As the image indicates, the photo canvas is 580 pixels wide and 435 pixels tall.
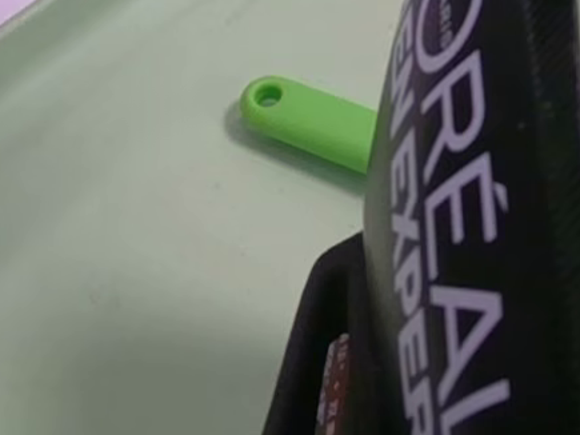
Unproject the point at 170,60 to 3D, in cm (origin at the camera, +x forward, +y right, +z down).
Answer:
(21.4, -2.8, -3.7)

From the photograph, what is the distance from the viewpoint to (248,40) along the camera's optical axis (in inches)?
8.50

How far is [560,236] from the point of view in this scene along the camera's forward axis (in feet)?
0.200

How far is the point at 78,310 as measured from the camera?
0.186 m

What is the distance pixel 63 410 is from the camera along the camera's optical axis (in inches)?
6.91

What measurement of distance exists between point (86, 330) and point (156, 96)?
59 mm

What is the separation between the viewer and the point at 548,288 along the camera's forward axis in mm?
61

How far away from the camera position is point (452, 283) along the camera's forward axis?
71mm

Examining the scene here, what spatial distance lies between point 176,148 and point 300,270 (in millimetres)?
42

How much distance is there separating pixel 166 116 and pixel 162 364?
0.197 feet

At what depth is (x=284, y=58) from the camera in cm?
21.3

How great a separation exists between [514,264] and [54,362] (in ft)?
0.446

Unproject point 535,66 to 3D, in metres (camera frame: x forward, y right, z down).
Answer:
(0.065, 0.019, -0.011)

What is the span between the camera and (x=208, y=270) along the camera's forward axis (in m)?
0.189

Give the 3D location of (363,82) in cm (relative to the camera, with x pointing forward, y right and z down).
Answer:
(20.9, 1.8, -3.2)

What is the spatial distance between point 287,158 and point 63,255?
0.176ft

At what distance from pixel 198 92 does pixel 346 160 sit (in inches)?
1.64

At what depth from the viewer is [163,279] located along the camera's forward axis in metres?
0.188
